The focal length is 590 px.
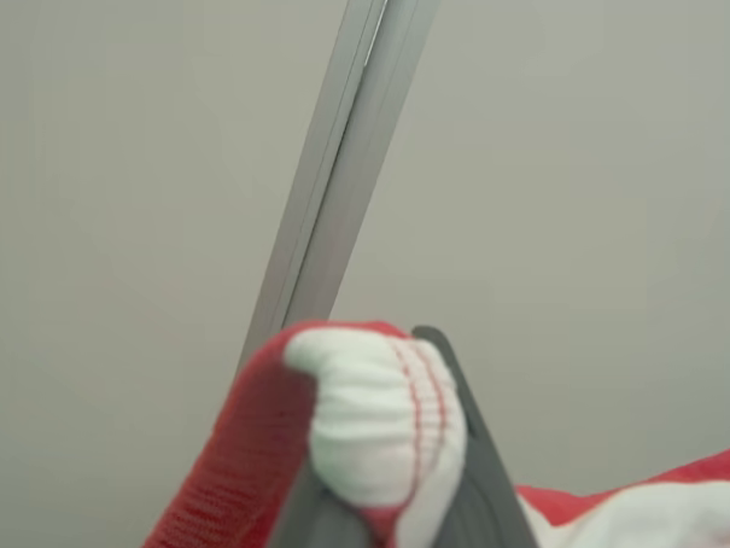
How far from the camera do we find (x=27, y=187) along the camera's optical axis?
0.395m

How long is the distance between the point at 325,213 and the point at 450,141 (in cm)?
12.4

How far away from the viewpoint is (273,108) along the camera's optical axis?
43.7 centimetres

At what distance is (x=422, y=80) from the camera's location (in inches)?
18.70

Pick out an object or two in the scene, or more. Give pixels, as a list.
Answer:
- white band [693,518]
- white ribbed cuff [367,443]

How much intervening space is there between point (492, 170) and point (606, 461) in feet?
1.485

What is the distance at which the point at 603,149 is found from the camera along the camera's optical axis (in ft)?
1.850

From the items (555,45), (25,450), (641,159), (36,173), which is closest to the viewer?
(36,173)

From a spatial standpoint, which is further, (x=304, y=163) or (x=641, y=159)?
(x=641, y=159)

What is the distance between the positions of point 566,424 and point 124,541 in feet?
1.595

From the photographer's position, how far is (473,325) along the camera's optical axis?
57.9 centimetres

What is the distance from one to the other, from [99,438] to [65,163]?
8.42 inches

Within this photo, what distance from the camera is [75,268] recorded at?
0.422 m

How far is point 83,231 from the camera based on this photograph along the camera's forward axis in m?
0.417

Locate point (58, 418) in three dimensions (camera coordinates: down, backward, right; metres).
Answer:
(0.108, -0.453, -0.229)

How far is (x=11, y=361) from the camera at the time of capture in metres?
0.425

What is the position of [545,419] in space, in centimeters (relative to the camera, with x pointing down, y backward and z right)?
(17.0, -67.1, 21.2)

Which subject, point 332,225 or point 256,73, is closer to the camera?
point 256,73
